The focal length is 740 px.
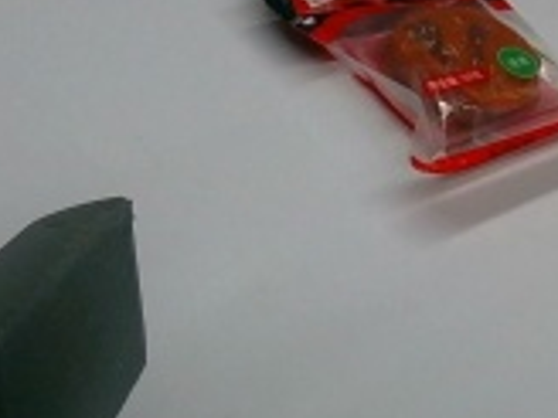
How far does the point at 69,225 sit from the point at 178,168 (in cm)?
16.1

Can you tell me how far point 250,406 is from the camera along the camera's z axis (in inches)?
7.74

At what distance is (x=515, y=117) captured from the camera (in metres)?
0.272

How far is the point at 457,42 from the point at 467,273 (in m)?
0.100

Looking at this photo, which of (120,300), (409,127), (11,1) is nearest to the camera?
(120,300)

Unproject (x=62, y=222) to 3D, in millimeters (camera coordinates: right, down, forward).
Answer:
(-27, 2, 97)

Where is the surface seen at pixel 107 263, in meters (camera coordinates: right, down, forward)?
(-0.020, 0.007, 0.092)

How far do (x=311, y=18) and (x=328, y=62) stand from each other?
1.8 cm

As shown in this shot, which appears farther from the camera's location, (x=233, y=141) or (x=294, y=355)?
(x=233, y=141)

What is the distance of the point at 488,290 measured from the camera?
231mm

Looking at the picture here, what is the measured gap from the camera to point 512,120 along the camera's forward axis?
0.271 meters

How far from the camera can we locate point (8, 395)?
7.2 centimetres

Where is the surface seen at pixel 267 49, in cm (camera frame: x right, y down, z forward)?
(-0.4, -6.4, 30.6)

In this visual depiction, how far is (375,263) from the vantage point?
23.5cm

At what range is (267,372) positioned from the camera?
20.4 centimetres

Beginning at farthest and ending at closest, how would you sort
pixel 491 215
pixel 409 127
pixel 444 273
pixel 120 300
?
pixel 409 127 > pixel 491 215 > pixel 444 273 > pixel 120 300

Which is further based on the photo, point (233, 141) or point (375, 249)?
point (233, 141)

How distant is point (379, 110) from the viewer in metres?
0.287

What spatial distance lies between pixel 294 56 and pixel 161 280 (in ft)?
0.405

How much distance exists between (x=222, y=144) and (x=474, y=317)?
0.347ft

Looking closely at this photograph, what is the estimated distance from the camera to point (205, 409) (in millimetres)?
194
